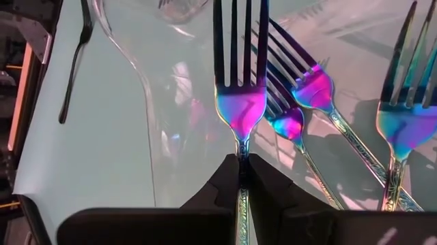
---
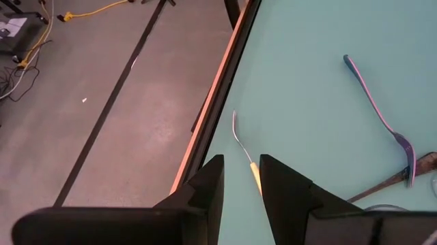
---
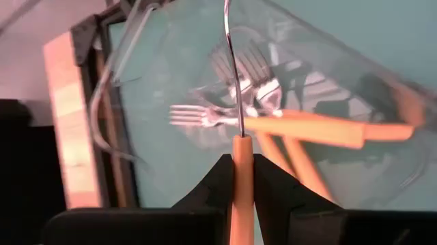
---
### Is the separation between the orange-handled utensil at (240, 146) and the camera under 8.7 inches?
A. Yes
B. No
A

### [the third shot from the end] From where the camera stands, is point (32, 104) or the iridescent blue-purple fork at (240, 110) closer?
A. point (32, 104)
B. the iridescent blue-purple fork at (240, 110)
B

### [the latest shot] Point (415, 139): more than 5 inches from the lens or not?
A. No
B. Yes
B

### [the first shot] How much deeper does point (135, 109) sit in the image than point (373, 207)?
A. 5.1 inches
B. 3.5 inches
A

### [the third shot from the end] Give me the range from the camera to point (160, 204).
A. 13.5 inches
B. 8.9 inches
B

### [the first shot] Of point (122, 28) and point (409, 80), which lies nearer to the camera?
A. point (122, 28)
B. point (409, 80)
B

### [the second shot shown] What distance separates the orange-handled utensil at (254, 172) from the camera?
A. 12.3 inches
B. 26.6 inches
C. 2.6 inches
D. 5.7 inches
A

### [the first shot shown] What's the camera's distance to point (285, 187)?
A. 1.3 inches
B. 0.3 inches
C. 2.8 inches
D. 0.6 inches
C

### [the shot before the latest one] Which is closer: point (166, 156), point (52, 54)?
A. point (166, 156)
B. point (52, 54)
A

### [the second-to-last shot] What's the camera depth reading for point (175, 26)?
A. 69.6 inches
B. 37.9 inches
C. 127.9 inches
A

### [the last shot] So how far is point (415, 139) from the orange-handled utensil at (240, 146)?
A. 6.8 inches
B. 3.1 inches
A

